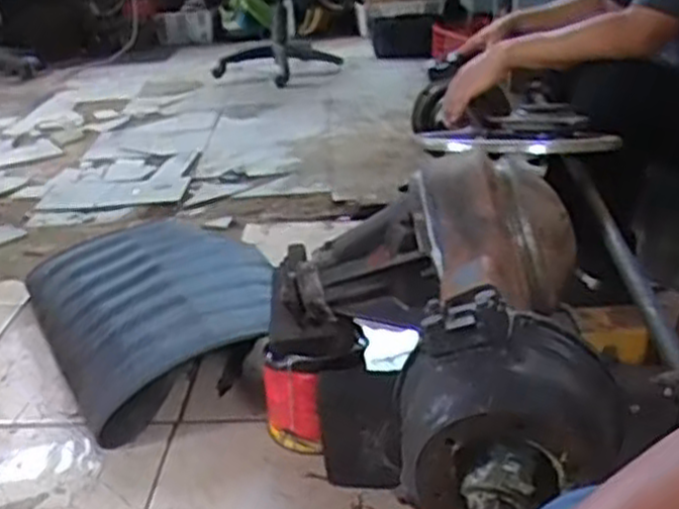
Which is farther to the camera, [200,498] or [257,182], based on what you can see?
[257,182]

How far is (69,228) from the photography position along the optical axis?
193.3cm

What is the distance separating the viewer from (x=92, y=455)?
1.181 meters

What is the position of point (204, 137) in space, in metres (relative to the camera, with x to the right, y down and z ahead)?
(-0.414, -0.358, 2.467)

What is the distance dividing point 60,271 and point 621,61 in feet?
3.616

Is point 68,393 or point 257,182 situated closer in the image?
point 68,393

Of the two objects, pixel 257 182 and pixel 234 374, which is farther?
pixel 257 182

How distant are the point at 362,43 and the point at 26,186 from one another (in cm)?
129.3

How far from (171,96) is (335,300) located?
1.897m

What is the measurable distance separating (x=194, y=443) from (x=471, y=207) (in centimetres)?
57.5

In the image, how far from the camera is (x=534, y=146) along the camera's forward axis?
40.40 inches

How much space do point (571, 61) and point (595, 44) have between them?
9.9 cm

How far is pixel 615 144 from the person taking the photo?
3.389ft

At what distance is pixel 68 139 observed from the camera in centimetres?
250.9

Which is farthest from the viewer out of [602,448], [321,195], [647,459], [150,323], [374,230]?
[321,195]

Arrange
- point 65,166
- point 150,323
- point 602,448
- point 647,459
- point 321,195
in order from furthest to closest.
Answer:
1. point 65,166
2. point 321,195
3. point 150,323
4. point 602,448
5. point 647,459

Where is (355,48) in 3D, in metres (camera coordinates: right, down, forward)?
(0.055, -0.727, 2.854)

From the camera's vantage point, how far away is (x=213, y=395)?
4.267ft

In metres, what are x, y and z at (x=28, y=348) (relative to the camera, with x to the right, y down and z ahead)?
(-0.566, 0.172, 1.459)

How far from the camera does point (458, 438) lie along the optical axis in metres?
0.638

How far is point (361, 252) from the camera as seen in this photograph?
103.4 centimetres

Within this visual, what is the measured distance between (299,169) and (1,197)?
0.796 metres

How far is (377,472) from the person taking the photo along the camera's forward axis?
1080mm
